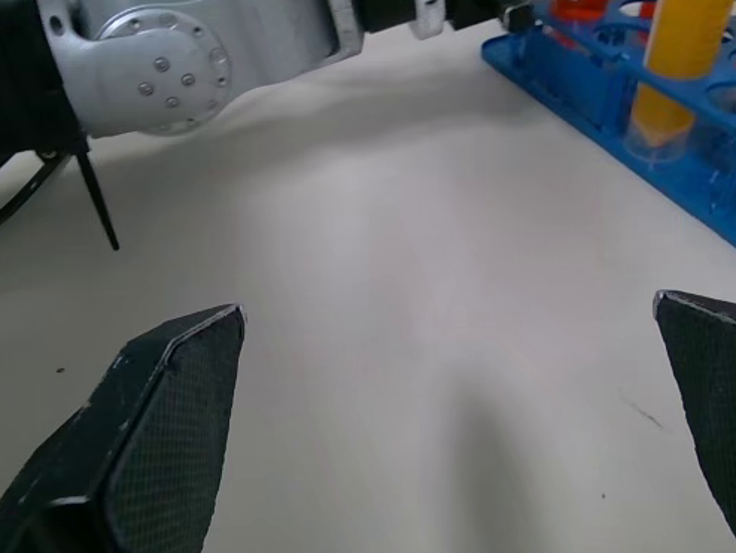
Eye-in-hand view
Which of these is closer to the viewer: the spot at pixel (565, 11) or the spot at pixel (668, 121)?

the spot at pixel (668, 121)

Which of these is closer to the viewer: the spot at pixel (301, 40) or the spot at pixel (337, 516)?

the spot at pixel (337, 516)

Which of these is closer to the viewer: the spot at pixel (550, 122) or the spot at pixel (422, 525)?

the spot at pixel (422, 525)

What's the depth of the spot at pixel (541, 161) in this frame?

28.4 cm

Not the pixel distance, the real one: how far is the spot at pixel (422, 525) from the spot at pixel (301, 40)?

19.9 cm

